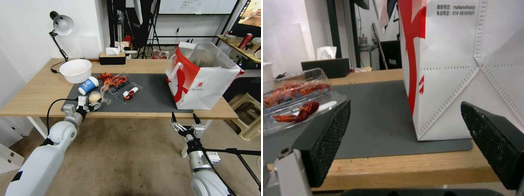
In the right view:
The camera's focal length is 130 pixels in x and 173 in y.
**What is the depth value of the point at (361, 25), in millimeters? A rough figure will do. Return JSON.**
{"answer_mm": 2444}

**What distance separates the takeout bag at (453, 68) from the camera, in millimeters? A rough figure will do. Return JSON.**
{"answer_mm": 207}

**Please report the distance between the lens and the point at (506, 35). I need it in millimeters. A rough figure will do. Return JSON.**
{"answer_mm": 198}

